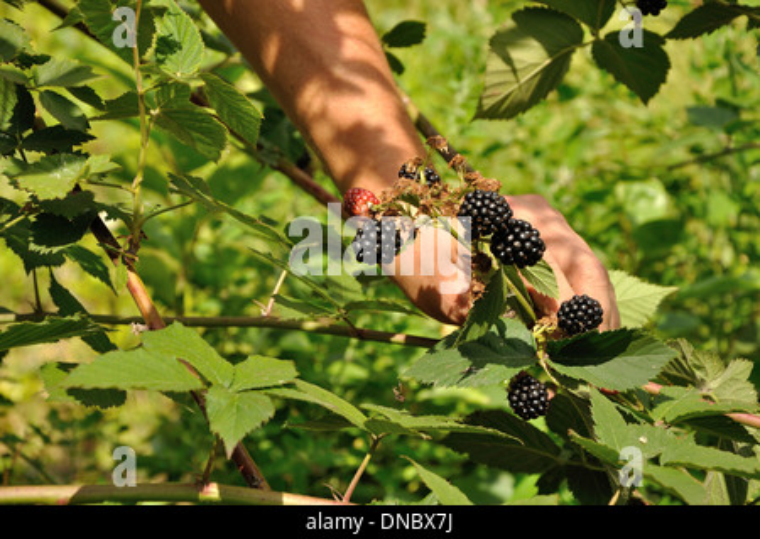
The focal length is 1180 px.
width check, the shaded leaf at (527, 61) vs 90 millimetres: is it wider
no
Looking at the blackberry at (517, 244), how wide is it? In millimeters, please. Answer in a sentence.
A grasp on the blackberry at (517, 244) requires a jaw opening of about 20 millimetres.
How far does the green leaf at (424, 423) sit from the blackberry at (517, 244)? In millimeters, please. Answer in a sentence.
The straight-line distance between the blackberry at (517, 244) and the green leaf at (424, 423) is 74 millimetres.
